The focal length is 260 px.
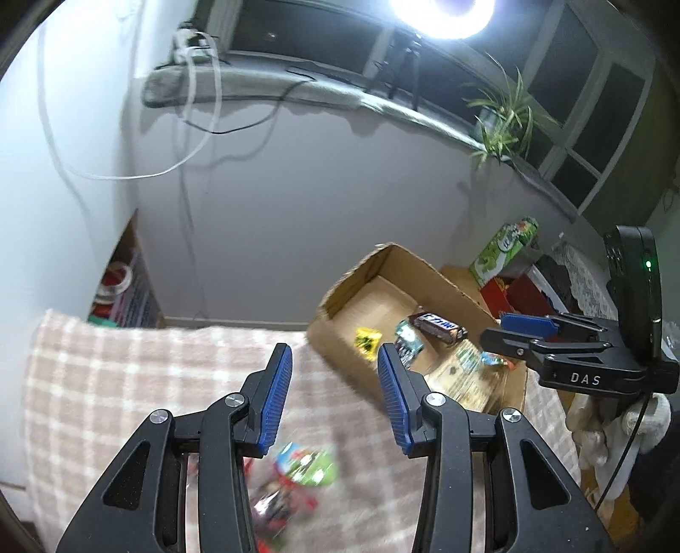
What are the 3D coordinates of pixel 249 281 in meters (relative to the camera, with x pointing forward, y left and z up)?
(0.772, 0.261, 0.002)

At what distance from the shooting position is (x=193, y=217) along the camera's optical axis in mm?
556

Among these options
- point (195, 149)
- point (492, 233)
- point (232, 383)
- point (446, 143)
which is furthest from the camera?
point (492, 233)

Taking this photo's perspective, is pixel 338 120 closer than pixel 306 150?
Yes

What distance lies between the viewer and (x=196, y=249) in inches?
24.82

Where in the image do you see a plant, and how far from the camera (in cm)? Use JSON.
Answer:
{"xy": [505, 119], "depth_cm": 45.1}

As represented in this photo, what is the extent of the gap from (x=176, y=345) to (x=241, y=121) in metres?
0.420

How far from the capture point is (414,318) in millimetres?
336

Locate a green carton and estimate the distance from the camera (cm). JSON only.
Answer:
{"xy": [503, 250], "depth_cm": 78.3}

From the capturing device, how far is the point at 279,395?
0.089 m

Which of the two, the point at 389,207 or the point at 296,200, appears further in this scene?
the point at 389,207

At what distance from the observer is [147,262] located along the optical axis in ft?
2.032

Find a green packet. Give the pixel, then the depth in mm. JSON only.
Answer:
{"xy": [307, 465], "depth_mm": 177}

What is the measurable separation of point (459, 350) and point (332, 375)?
156 millimetres

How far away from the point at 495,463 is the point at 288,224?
63.7 cm

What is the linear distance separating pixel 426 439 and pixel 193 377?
0.223 metres

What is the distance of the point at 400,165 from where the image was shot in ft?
1.821

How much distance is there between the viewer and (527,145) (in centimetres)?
48.5

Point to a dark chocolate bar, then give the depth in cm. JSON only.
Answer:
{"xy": [438, 326], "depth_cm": 30.2}

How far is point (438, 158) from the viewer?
21.54 inches

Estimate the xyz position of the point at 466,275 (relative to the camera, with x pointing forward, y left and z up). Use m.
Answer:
(0.908, -0.502, 0.029)

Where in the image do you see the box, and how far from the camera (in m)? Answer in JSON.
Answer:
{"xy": [382, 272], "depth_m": 0.367}
